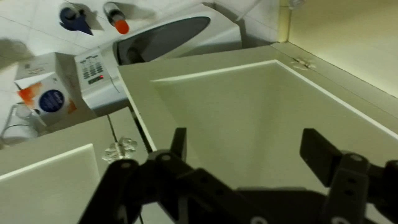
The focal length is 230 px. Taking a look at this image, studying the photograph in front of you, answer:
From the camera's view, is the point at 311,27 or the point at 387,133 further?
the point at 311,27

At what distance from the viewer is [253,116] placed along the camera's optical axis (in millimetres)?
358

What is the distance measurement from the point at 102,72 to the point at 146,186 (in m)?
0.564

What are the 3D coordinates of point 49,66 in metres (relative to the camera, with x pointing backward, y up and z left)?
(-0.618, 0.125, 0.409)

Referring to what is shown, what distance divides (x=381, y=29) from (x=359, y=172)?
42.4 centimetres

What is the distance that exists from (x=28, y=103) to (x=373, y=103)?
0.751 meters

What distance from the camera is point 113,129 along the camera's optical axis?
0.472 meters

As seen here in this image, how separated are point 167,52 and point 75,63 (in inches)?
13.10

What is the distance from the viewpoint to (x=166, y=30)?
0.716m

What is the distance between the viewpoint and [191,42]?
62.2 cm

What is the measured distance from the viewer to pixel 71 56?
718 millimetres

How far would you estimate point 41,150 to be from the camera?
439 millimetres

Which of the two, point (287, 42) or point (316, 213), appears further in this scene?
point (287, 42)

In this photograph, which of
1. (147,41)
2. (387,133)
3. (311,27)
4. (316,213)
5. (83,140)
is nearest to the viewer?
(316,213)

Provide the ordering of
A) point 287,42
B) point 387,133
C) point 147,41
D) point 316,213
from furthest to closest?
point 147,41, point 287,42, point 387,133, point 316,213

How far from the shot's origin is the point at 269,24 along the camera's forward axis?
2.020 ft

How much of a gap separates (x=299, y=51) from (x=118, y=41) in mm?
544

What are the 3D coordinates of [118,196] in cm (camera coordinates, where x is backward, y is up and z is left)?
(-8.8, -3.2, 3.1)

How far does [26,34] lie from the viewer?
63.2 cm

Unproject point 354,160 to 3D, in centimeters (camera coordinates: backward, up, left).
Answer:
(-11.4, -2.4, -7.7)

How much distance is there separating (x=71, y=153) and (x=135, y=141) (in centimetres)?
12.4

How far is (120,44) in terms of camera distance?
0.719 metres

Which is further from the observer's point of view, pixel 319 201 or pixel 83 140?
pixel 83 140
